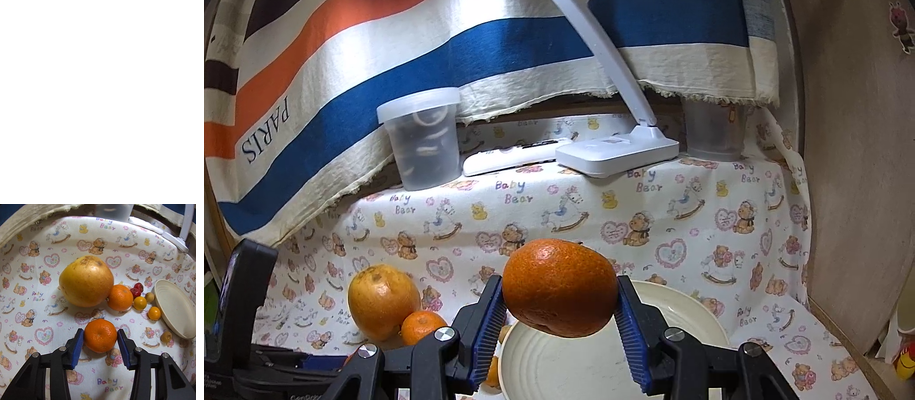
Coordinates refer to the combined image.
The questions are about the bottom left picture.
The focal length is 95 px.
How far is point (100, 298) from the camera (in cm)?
13.6
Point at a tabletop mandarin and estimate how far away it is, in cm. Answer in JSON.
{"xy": [100, 335], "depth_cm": 10.7}
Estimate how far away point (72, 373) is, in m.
0.108
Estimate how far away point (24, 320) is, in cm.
13.8
